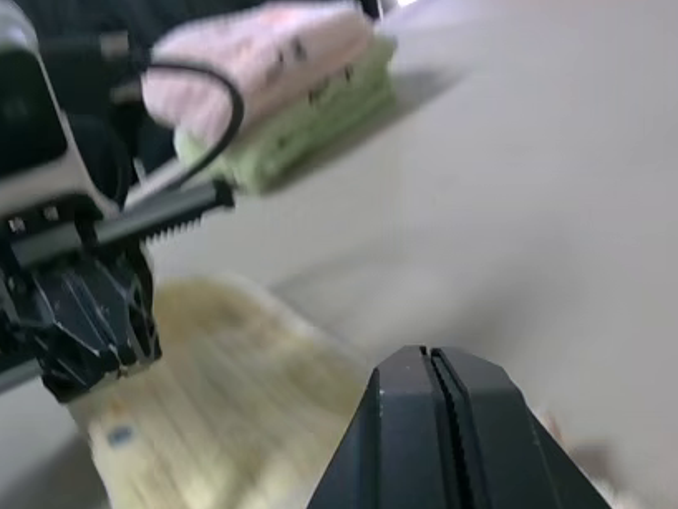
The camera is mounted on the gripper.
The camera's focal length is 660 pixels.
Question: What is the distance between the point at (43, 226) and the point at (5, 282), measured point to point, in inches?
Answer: ~0.8 inches.

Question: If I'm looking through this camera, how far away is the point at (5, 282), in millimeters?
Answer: ~196 millimeters.

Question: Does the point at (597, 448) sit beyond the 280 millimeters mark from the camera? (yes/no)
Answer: No.

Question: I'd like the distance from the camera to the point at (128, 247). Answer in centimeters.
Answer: ~20.7 centimeters.

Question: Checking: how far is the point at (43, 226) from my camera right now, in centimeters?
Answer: ~20.0 centimeters.

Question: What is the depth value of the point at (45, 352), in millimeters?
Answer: ~197 millimeters.

